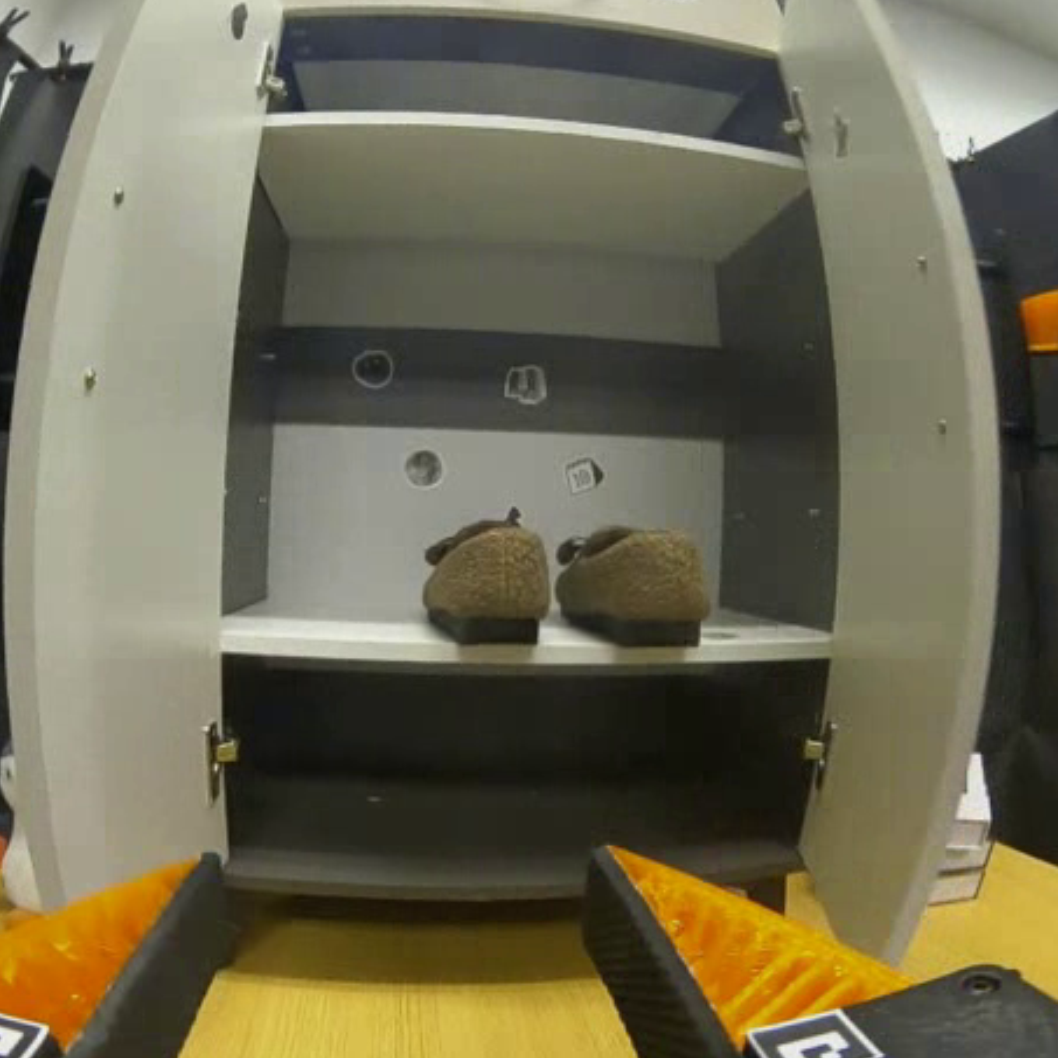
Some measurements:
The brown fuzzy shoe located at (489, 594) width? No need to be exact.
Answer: 3 inches
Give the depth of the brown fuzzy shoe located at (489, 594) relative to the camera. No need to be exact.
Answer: 19 inches
